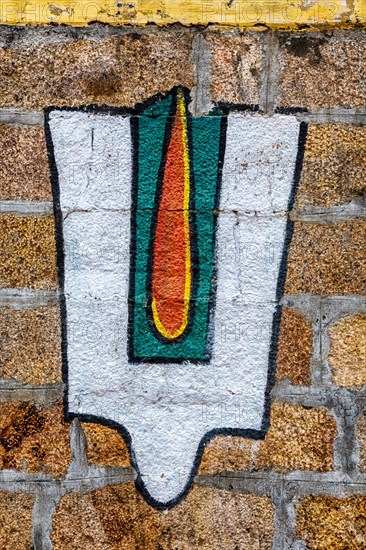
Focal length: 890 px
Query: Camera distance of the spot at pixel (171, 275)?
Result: 175.1 centimeters.
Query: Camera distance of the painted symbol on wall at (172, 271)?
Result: 175.0 centimeters.
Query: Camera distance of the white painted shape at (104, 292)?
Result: 176.6 centimeters.
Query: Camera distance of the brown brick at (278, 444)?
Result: 178.0 centimeters.
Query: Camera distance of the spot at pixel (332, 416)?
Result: 177.3 centimeters.
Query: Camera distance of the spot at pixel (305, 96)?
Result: 170.9 centimeters.
